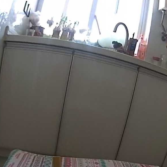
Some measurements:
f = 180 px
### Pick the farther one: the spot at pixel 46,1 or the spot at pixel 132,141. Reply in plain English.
The spot at pixel 46,1, I'd say.

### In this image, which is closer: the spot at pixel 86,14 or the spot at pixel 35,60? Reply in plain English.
Pretty sure it's the spot at pixel 35,60.

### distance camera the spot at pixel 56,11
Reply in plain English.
About 1.63 metres.

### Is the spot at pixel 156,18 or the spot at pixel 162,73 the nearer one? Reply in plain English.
The spot at pixel 162,73 is closest.

